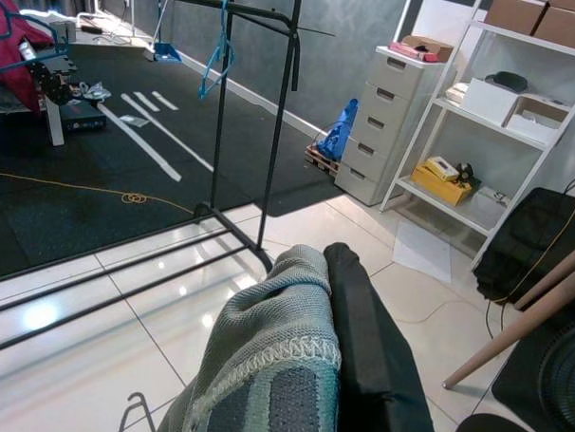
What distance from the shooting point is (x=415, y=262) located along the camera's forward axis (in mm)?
1644

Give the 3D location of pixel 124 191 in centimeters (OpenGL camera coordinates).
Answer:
(-65.2, 10.0, -153.2)

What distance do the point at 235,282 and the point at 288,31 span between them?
0.797 meters

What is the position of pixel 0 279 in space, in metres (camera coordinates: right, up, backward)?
(-0.819, -0.181, -1.096)

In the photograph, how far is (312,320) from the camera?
7.2 centimetres

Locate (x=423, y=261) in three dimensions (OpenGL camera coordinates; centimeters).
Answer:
(59.7, -19.9, -166.1)

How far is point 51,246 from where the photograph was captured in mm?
1233

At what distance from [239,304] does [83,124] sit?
6.569 ft

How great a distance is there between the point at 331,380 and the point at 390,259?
1.626 meters

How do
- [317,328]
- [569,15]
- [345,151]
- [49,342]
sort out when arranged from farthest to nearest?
[345,151] → [569,15] → [49,342] → [317,328]

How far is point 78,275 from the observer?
46.48 inches

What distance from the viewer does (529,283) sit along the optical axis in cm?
152.0

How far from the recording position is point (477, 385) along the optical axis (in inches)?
47.52

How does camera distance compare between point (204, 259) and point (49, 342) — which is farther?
point (204, 259)

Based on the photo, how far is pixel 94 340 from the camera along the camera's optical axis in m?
1.030

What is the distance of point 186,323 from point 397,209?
1.226 metres

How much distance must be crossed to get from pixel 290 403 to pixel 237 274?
130.1cm

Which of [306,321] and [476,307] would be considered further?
[476,307]

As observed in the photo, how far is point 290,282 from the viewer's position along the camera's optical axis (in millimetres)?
85

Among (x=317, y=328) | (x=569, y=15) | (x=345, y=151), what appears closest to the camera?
(x=317, y=328)

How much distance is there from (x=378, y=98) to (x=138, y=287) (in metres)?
1.285

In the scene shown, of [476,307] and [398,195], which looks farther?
[398,195]

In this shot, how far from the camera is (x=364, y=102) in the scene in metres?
1.791
